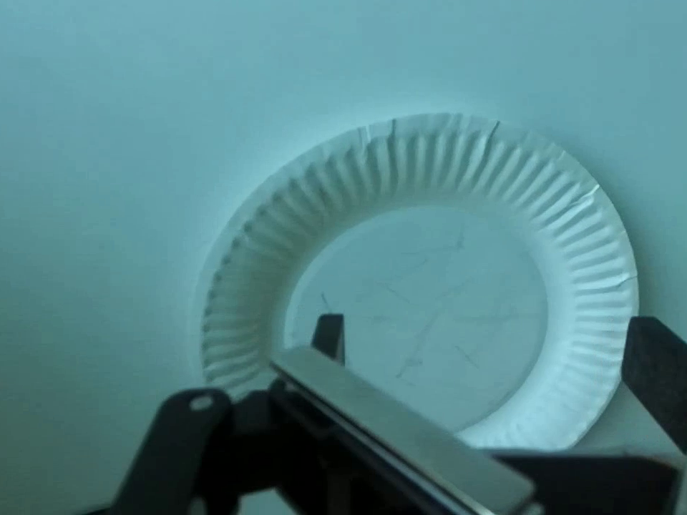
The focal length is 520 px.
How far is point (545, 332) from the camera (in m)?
0.288
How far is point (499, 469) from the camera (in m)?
0.078
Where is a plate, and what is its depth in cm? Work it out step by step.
Position in the image: (434, 227)
Endpoints: (224, 230), (635, 313)
Apparent span = sqrt((635 - 224)**2 + (313 - 230)**2) = 419 px
Real span ~ 20.7 cm
Distance = focal length * real span / apparent span = 520 * 20.7 / 419 = 25.7 cm
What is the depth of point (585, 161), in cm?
25.5
